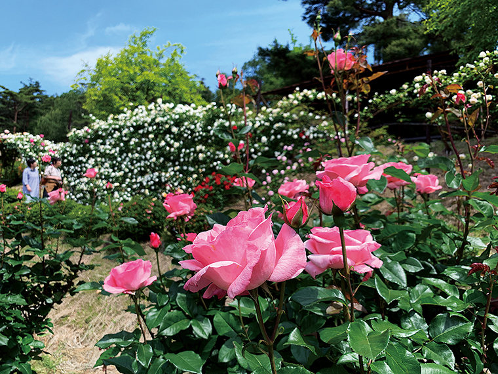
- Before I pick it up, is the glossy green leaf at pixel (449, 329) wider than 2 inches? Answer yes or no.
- No
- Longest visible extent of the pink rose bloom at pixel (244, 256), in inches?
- 4.3 inches
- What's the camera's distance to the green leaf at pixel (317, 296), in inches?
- 17.5 inches
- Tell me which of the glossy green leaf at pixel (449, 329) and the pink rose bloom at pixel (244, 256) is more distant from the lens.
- The glossy green leaf
